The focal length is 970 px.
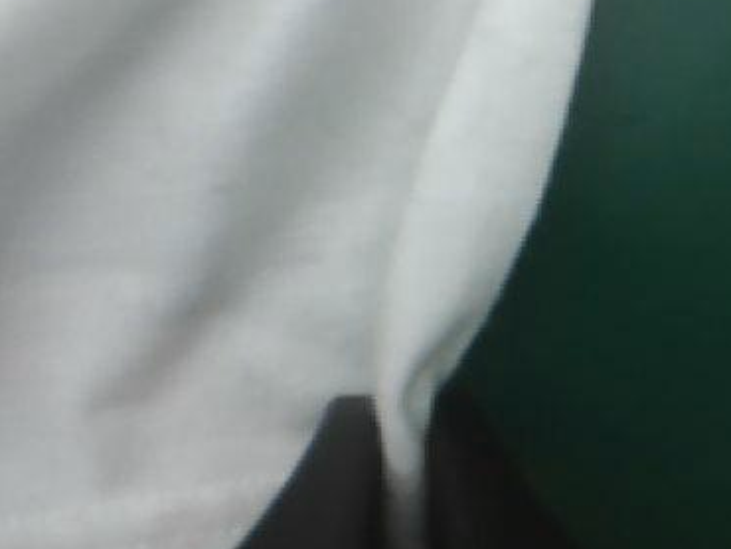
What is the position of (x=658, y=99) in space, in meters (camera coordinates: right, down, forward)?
(0.029, -0.018, 0.096)

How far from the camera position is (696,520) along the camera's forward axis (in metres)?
0.123

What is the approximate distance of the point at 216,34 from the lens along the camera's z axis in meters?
0.095

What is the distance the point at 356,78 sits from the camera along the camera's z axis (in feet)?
0.317

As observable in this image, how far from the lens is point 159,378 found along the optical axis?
0.111 meters

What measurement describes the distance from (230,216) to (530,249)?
3.2 centimetres

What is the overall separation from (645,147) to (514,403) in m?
0.036

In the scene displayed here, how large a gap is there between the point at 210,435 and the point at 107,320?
1.8 centimetres

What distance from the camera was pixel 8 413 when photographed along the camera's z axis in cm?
11.3

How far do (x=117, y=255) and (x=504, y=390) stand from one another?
0.154ft

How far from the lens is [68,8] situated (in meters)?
0.091

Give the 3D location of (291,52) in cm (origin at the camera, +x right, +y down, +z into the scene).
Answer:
(-0.7, -2.2, 9.4)

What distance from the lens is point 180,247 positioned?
104 mm

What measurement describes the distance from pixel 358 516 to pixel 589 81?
0.047m

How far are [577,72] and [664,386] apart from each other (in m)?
0.042

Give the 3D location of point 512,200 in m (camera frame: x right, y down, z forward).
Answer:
(0.015, -0.008, 0.100)

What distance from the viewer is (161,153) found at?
0.100 m

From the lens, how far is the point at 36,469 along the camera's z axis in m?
0.116
